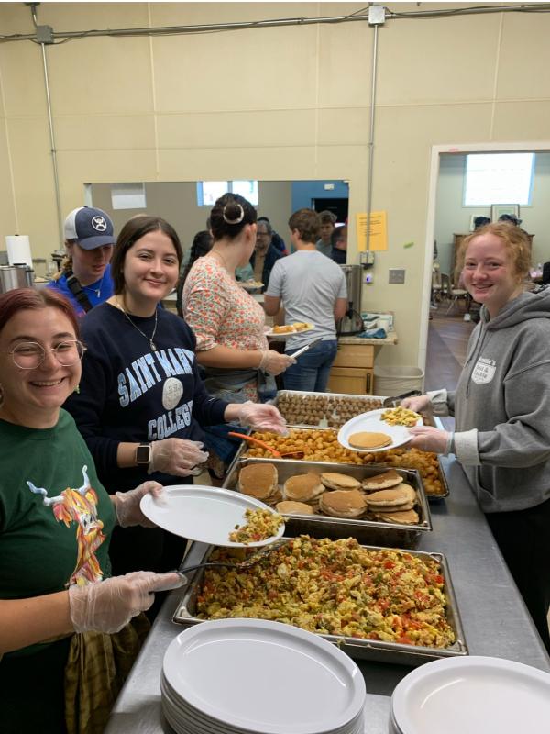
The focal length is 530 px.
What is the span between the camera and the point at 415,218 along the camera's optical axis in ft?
13.7

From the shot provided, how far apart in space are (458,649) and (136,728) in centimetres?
57

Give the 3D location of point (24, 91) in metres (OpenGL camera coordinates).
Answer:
(-2.02, 2.22, -4.29)

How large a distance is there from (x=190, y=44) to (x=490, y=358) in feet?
12.2

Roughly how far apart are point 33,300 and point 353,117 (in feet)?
12.1

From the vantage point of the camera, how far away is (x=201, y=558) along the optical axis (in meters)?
1.26

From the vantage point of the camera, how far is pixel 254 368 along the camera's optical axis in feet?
7.41

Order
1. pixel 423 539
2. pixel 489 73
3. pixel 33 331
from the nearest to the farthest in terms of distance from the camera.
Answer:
pixel 33 331 < pixel 423 539 < pixel 489 73

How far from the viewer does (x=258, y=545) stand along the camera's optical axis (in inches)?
45.5

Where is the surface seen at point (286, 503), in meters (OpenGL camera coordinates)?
(0.03, -0.37, -1.43)

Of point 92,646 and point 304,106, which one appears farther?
point 304,106

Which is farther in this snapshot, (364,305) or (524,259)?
(364,305)

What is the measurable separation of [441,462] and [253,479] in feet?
2.30

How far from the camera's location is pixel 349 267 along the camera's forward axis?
3957 millimetres

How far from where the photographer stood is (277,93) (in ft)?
13.4

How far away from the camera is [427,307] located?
4316 mm

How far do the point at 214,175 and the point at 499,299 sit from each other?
129 inches

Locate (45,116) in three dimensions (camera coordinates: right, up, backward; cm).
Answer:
(-187, 204, -434)

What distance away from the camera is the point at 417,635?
99 cm

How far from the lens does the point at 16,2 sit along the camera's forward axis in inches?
161

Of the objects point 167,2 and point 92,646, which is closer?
point 92,646

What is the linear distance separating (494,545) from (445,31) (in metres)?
3.82

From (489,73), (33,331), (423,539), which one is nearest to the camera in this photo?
(33,331)
